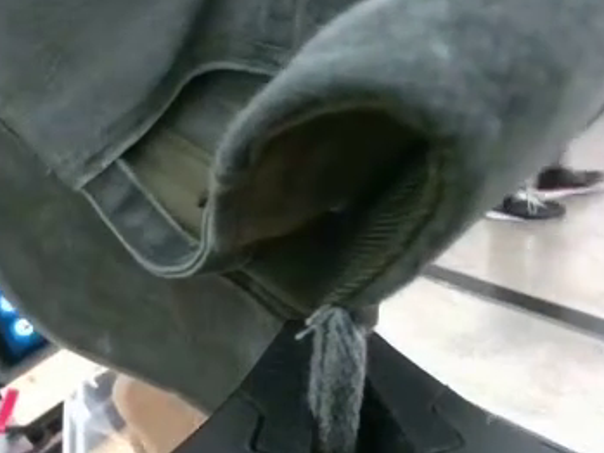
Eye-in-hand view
> I wonder if the spot at pixel column 322, row 377 is further away from the camera than the spot at pixel column 511, row 396. Return a boolean.
false
> Next, the distance between the spot at pixel column 435, row 388 and the spot at pixel column 478, row 336. No need to be exact.
about 1861 mm
> How far would I have to move to get from the spot at pixel column 416, row 434 to the spot at pixel column 511, row 396 in a straight line? No need to be exact.
about 1696 mm
> Say the depth of the spot at pixel column 478, row 336. No need to be exact.
about 1821 mm
> Need the closer of the spot at pixel column 416, row 434 and the spot at pixel column 594, row 270 to the camera.
the spot at pixel column 416, row 434
> Is the spot at pixel column 485, row 448 less than 30 mm from the camera? Return a boolean.
false
> I'd like the distance from the camera to the spot at pixel column 435, row 388. No need to be exact.
about 75 mm
> How long would a straight line from the spot at pixel column 594, row 270 to the spot at pixel column 322, row 377 be? No need to be exact.
about 2171 mm
